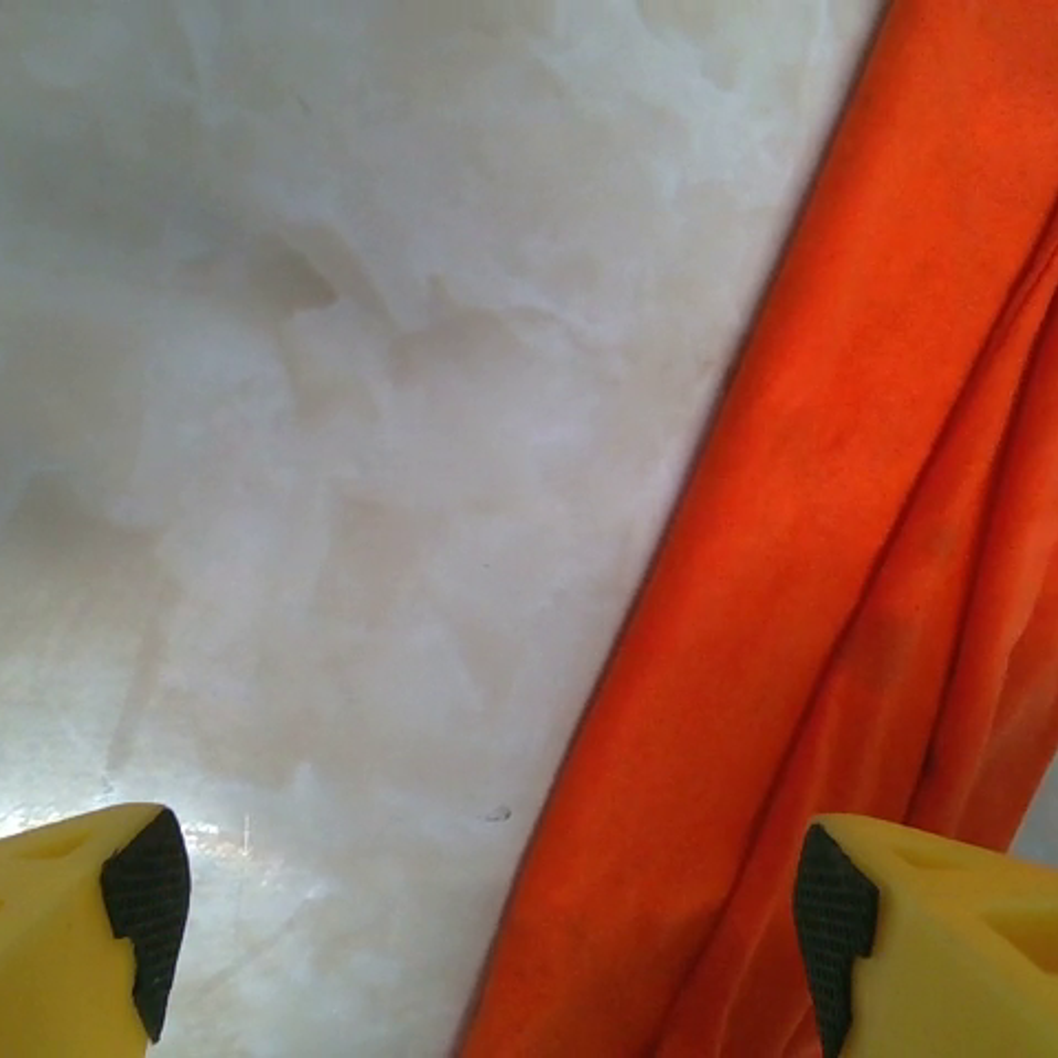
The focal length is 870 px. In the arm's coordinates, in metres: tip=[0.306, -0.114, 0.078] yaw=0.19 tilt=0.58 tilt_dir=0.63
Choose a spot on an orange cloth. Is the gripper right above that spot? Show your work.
Orange cloth: pixel (942, 501)
Where the gripper would land: (297, 663)
Gap right in the image ≈ 0.158 m
Gap up in the image ≈ 0.017 m
Image right, in the arm's axes = (cos(yaw), sin(yaw)) = (cos(0.19), sin(0.19)) = (0.982, 0.189)
Image up, in the arm's axes = (-sin(yaw), cos(yaw)) = (-0.189, 0.982)
Move = gap right × image right + gap up × image up = 0.158 × (0.982, 0.189) + 0.017 × (-0.189, 0.982) = (0.152, 0.047) m
Goal = tip + move = (0.306, -0.114) + (0.152, 0.047) = (0.458, -0.067) m
Distance to move = √(0.152² + 0.047²) = 0.159 m
Lined up (within 0.02 m)? 0.159 ≥ 0.02, so no
